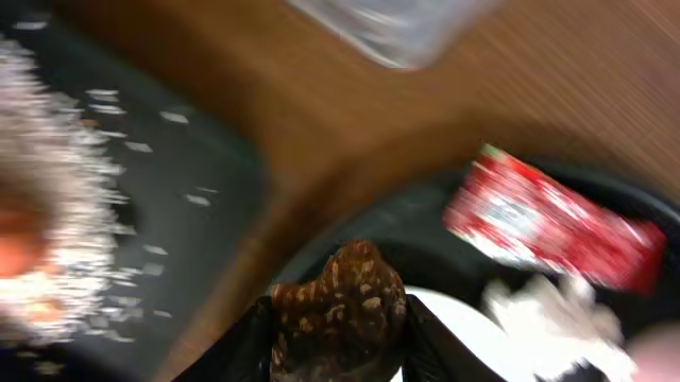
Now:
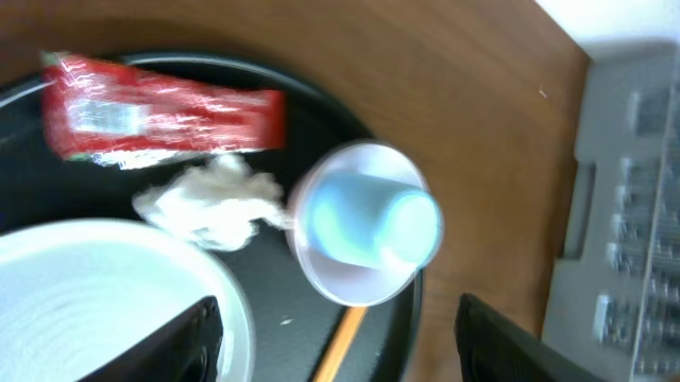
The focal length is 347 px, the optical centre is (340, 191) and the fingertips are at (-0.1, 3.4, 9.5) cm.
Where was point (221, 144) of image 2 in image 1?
[587, 271]
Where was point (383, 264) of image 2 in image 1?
out of view
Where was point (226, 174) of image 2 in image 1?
[575, 300]
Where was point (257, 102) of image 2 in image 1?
[641, 240]
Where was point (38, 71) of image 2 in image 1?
[475, 157]
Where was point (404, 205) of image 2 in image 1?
out of view
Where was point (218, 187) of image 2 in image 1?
[567, 312]
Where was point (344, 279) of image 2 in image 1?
out of view
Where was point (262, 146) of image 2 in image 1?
[625, 287]
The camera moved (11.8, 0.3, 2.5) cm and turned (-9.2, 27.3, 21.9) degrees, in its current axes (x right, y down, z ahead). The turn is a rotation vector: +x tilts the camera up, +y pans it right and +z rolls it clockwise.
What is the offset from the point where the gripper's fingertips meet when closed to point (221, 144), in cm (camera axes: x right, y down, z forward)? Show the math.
Match in image 1: (587, 271)
Lens distortion: small
With the camera's turn undone = (587, 271) rotated by (9.2, -27.3, -21.9) degrees = (391, 154)
Disparity in x = 391 - 221 = 170 px
Pixels from centre = 391 - 340 = 51 px
Depth = (focal length · move right - pixels from centre · move ahead) / disparity = (347 · 11.8 - 51 · 2.5) / 170 = (4094.6 - 127.5) / 170 = 3967.1 / 170 = 23.3 cm
Right of the camera = (x - centre x) · depth / focal length = (221 - 340) · 23.3 / 347 = -8.0 cm
Down from the camera = (y - centre y) · depth / focal length = (144 - 191) · 23.3 / 347 = -3.2 cm
Offset = (right, down, depth) - fingertips = (-8.0, -3.2, 23.3) - (-0.1, 3.4, 9.5) = (-7.9, -6.6, 13.8) cm
Would closing now pinch that exact spot? no
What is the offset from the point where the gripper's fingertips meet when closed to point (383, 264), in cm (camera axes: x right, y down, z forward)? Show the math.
Match in image 1: out of view, so can't triangulate
Depth by eye ≈ 22.3 cm
Right of the camera = (x - centre x) · depth / focal length = (383 - 340) · 22.3 / 347 = 2.8 cm
Down from the camera = (y - centre y) · depth / focal length = (264 - 191) · 22.3 / 347 = 4.7 cm
Offset = (right, down, depth) - fingertips = (2.8, 4.7, 22.3) - (-0.1, 3.4, 9.5) = (2.9, 1.3, 12.8) cm
Would closing now pinch that exact spot? no
